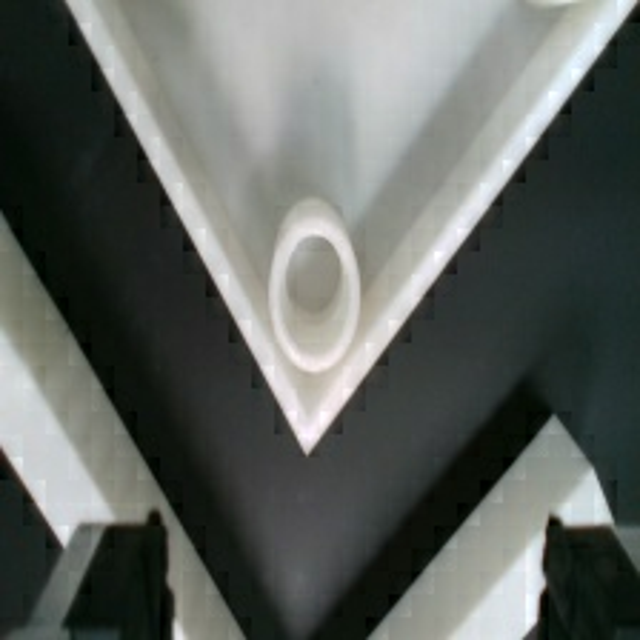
**Question:** Where in the image can you see a white square panel? Write "not visible" for anything that's not in the picture.
**Answer:** (315,115)

**Question:** distance camera the spot at pixel (210,330)
**Answer:** The camera is 187 millimetres from the spot at pixel (210,330).

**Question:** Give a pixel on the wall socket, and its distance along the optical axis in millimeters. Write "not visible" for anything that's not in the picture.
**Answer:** not visible

**Question:** Find a round socket. Give the pixel, then the depth in millimeters. Write "not visible" for anything that's not in the picture.
**Answer:** (312,287), 186 millimetres

